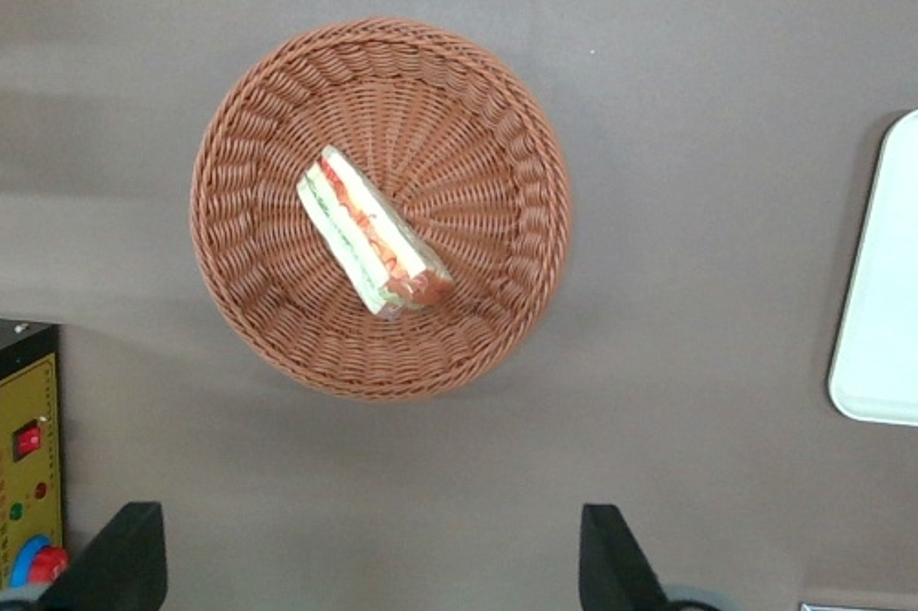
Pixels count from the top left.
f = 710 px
Q: Should the camera swing right or left to bring the round reddish-brown wicker basket at x=247, y=280 toward the centre of the view?
A: right B: left
A: B
Q: Which side of the round reddish-brown wicker basket at x=247, y=280 do I nudge, right or left, so it ends up closer to the middle of the image?
A: left B: right
A: A
